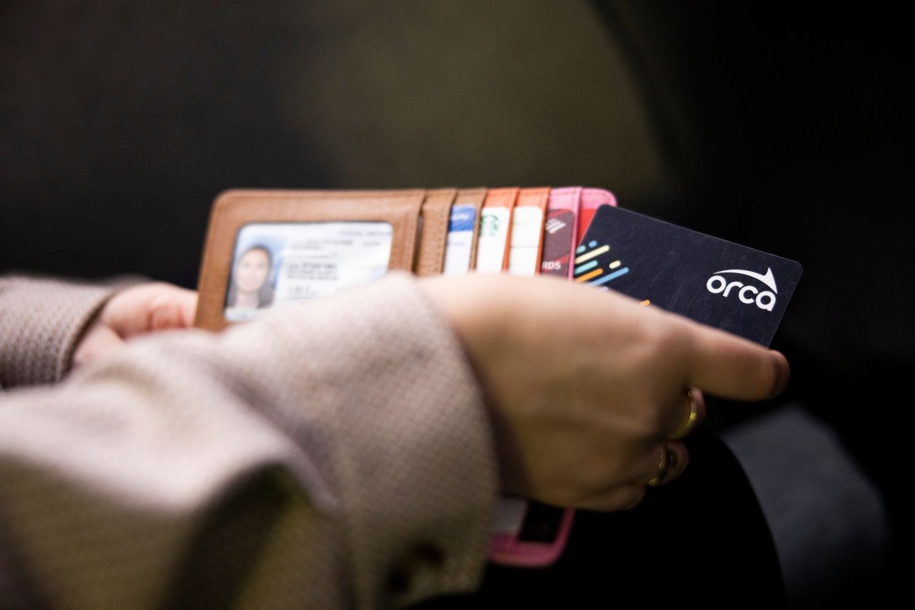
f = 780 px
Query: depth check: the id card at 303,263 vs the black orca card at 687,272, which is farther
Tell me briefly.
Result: I'd go with the id card.
